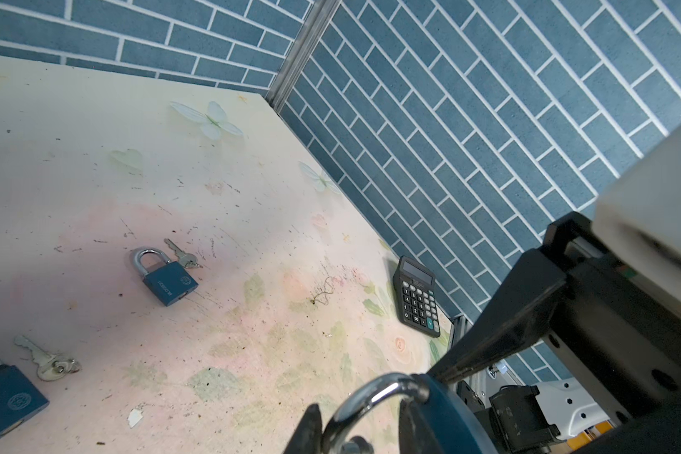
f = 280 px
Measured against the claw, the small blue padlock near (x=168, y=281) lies left.
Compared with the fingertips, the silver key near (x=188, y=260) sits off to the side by two hundred millimetres left.
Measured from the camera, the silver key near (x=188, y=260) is three hundred thirty-four millimetres away.
